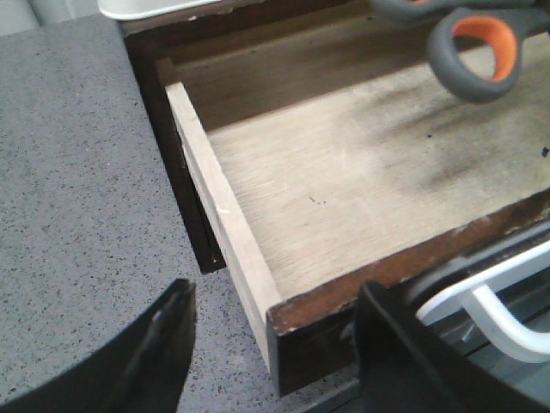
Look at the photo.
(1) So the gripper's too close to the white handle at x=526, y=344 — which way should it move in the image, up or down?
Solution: up
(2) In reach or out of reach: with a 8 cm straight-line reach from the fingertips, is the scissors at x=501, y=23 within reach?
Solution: no
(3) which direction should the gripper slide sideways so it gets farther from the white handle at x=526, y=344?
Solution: left
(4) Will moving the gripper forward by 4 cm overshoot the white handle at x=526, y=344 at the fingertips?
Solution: yes
